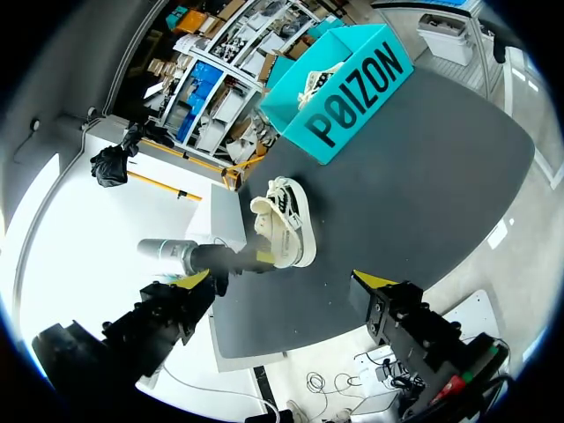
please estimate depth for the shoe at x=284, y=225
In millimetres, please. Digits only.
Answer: 441
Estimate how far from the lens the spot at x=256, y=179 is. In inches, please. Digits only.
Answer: 29.4
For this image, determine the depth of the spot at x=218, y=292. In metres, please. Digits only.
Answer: 0.362
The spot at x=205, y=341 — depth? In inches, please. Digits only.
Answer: 40.0
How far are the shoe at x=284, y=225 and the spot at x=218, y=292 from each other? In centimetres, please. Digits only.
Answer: 21.8
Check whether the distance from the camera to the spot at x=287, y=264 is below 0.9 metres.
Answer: yes
